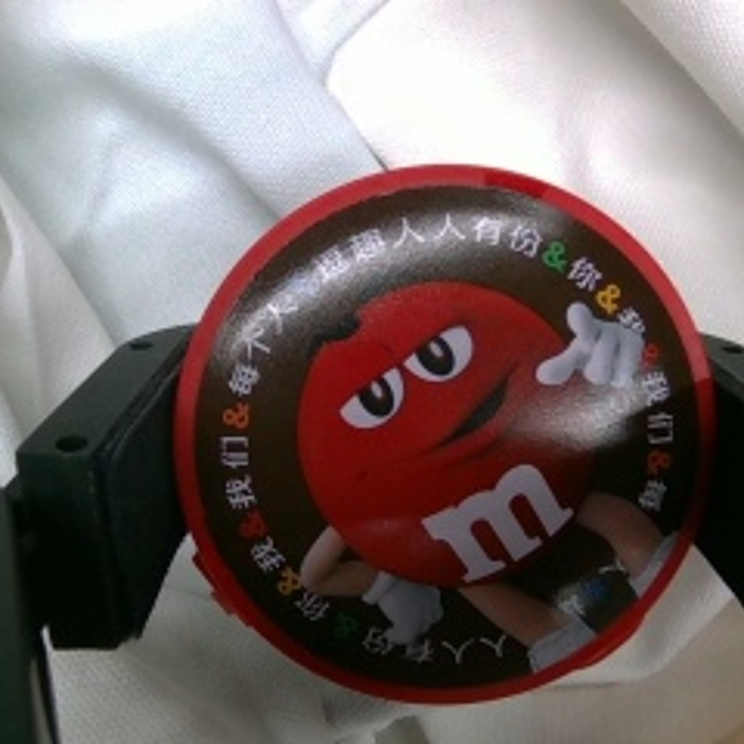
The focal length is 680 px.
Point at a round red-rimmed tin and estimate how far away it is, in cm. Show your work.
Pixel: (444, 410)
Edge pixels: (443, 165), (443, 702)
Apparent span = 702 - 165 = 537 px
Real span ≈ 6.3 cm
Distance from the camera = focal length · real span / apparent span = 680 · 6.3 / 537 = 8.0 cm
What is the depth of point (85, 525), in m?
0.069
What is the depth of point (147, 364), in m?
0.088
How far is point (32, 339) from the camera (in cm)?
13.3
